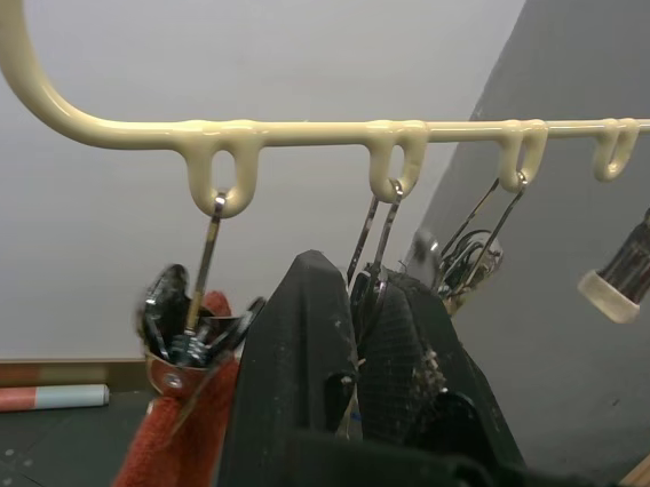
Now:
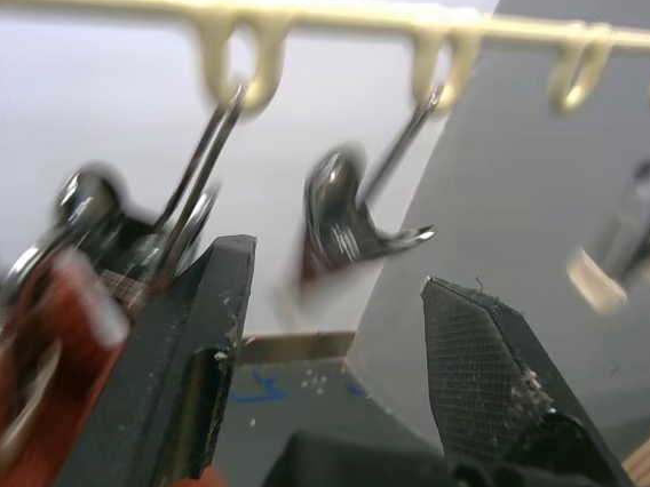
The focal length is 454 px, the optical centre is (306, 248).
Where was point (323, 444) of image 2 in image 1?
on the gripper
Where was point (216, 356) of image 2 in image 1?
on the gripper
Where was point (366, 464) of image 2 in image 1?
on the gripper
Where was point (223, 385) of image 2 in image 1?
on the gripper
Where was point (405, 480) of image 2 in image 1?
on the gripper
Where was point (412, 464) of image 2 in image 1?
on the gripper
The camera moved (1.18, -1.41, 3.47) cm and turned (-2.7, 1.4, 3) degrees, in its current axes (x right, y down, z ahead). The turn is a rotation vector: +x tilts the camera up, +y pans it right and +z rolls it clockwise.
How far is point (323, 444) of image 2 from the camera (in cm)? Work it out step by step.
Same point in image 1: it moves with the camera, so can't triangulate
Depth by eye: about 4.8 cm
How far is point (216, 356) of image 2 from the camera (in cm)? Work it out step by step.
Same point in image 1: it moves with the camera, so can't triangulate
Depth by eye: about 6.5 cm
